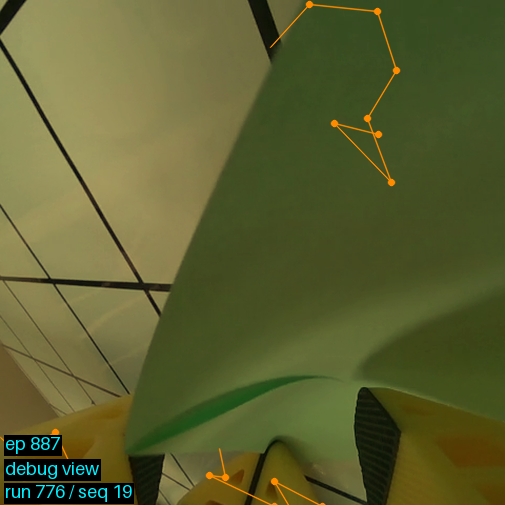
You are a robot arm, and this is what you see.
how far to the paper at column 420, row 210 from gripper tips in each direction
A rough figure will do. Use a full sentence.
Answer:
Measured from the fingertips in the gripper frame, the paper at column 420, row 210 lies 3 centimeters to the right, 5 centimeters up and 0 centimeters forward.
